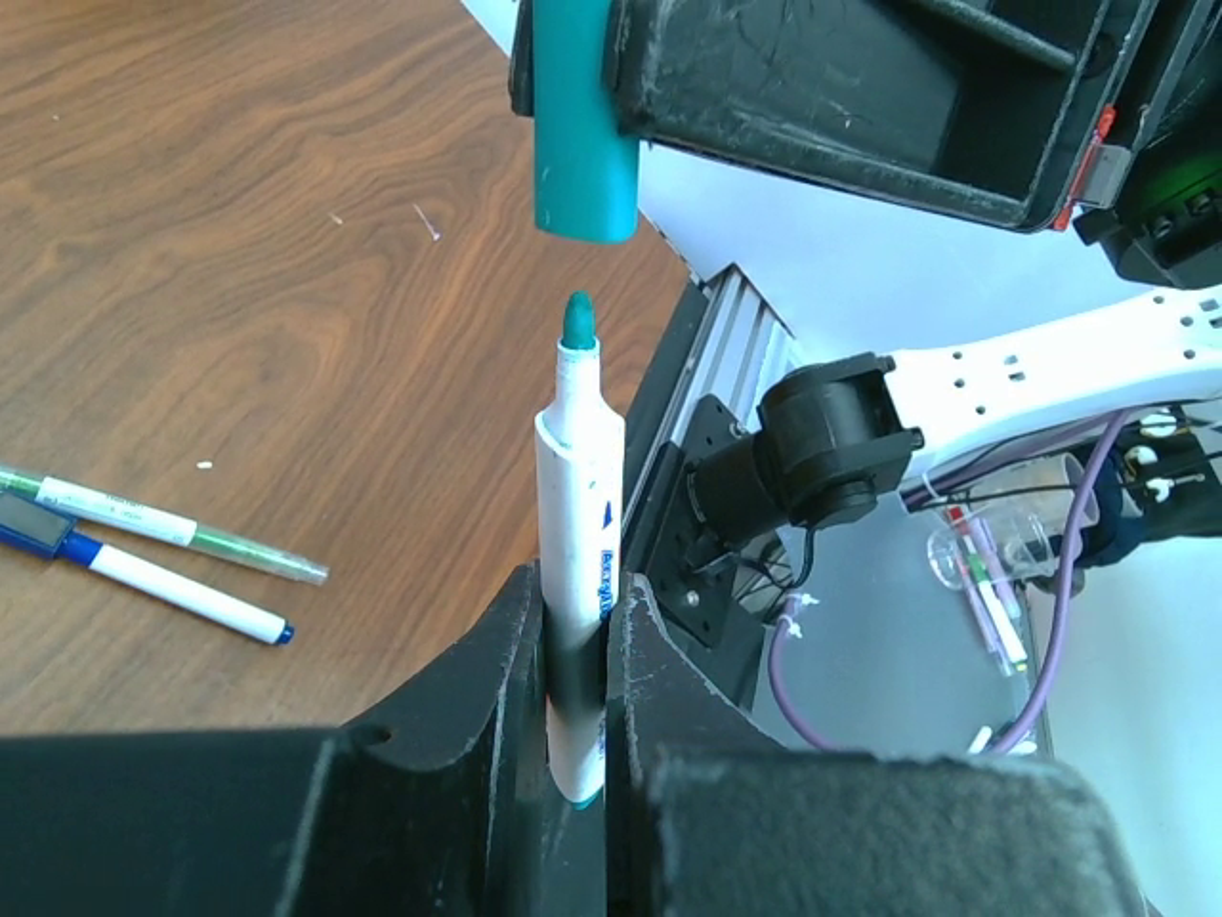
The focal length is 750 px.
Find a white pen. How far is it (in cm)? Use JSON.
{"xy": [579, 430], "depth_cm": 9.7}
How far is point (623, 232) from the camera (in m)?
0.088
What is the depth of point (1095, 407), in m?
0.407
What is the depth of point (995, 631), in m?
0.776
